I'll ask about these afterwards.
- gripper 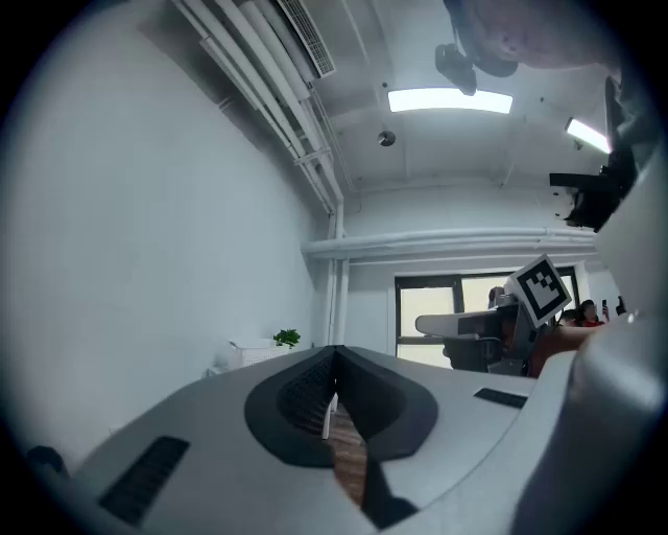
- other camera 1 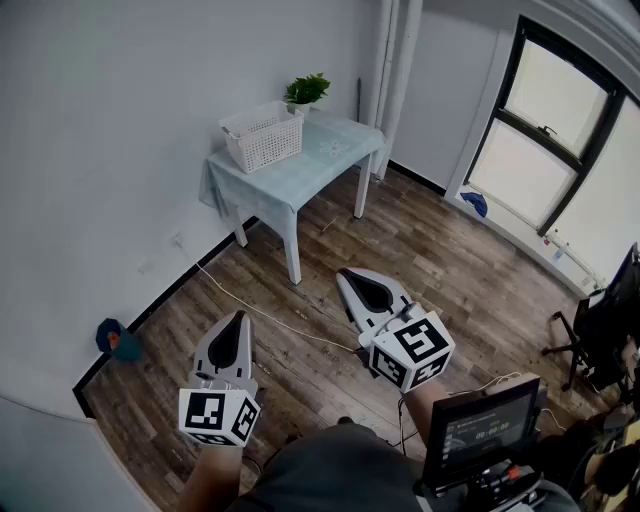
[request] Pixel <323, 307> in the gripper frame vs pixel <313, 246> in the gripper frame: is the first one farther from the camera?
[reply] Yes.
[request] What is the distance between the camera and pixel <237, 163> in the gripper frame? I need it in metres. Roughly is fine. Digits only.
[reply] 1.1
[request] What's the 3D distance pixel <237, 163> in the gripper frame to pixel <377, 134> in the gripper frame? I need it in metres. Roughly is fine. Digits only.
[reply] 1.7
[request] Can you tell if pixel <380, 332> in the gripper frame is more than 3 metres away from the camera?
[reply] No.
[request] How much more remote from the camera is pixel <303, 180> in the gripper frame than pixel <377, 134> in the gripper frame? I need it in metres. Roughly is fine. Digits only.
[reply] 0.4
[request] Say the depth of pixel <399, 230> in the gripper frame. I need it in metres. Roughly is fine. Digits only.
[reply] 2.0
